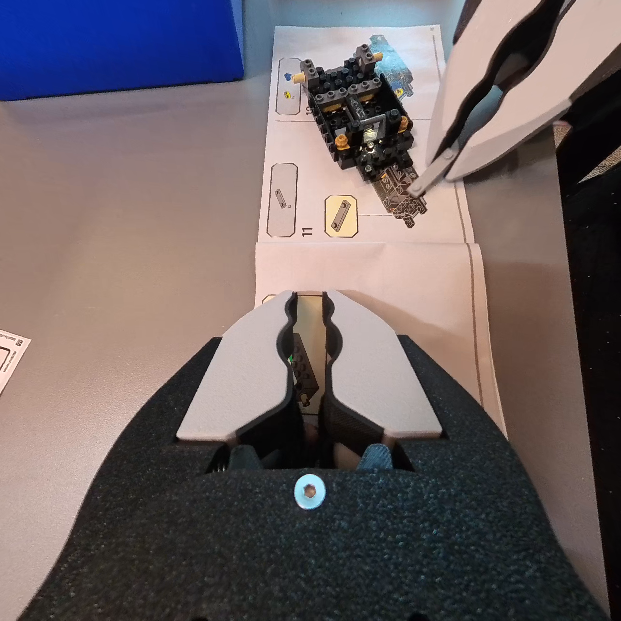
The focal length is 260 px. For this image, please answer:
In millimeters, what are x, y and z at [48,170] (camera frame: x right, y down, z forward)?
(-177, -94, 176)

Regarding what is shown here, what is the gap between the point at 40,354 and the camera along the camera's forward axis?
14.3cm

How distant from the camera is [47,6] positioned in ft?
0.48

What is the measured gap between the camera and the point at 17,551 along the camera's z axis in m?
0.12

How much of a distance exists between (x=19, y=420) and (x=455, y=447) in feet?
0.65

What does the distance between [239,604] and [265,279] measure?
0.13 m

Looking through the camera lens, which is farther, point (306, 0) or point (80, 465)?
point (306, 0)

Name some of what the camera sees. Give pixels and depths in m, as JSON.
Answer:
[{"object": "booklet", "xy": [363, 265], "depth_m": 0.150}, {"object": "model", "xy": [361, 112], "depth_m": 0.167}, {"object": "counter", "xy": [134, 218], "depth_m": 0.164}]

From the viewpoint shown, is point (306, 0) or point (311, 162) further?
point (306, 0)

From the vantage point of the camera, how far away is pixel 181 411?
0.07 meters

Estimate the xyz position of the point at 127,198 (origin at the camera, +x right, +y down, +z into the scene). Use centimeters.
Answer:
(-11.8, -7.3, 16.9)

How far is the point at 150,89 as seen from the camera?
0.19m

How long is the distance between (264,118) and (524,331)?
8.35 inches

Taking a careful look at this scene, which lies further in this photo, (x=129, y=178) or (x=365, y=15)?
(x=365, y=15)

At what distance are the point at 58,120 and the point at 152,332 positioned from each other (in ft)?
0.59

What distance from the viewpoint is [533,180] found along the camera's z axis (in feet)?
0.54

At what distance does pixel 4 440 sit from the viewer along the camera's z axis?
0.431ft

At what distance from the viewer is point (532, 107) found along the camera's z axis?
0.12 meters
